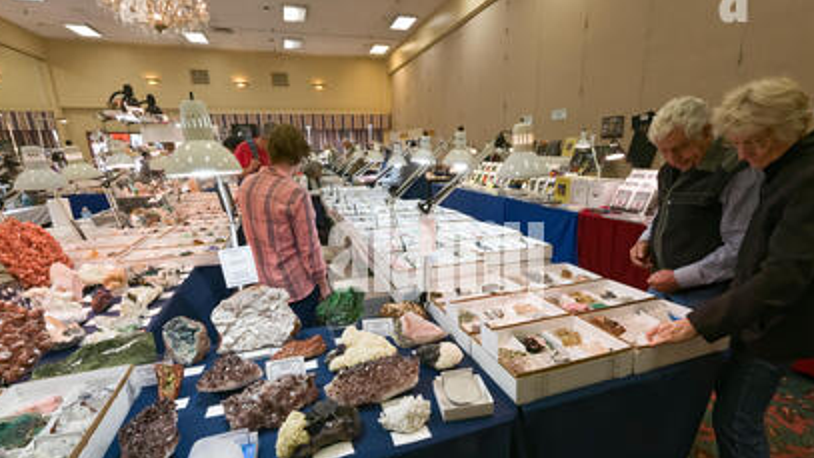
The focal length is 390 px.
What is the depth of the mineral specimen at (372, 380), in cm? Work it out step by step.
Opposite edges: (325, 395), (420, 369)
True size ≈ 31.6 cm
Size in pixels = √((420 − 325)² + (395 − 369)²) = 98 px
Distance from the camera = focal length × true size / size in pixels = 390 × 31.6 / 98 = 125.8 cm
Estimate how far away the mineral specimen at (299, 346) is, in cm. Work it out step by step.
Opposite edges: (273, 354), (326, 344)
True size ≈ 21.3 cm
Size in pixels = √((326 − 273)² + (354 − 344)²) = 54 px
Distance from the camera = focal length × true size / size in pixels = 390 × 21.3 / 54 = 153.8 cm
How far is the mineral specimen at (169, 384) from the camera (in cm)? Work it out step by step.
Opposite edges: (170, 363), (170, 400)
True size ≈ 12.4 cm
Size in pixels = 400 − 363 = 37 px
Distance from the camera = focal length × true size / size in pixels = 390 × 12.4 / 37 = 130.7 cm
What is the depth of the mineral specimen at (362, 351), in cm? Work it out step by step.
Opposite edges: (328, 367), (396, 347)
True size ≈ 26.5 cm
Size in pixels = √((396 − 328)² + (367 − 347)²) = 71 px
Distance from the camera = focal length × true size / size in pixels = 390 × 26.5 / 71 = 145.6 cm
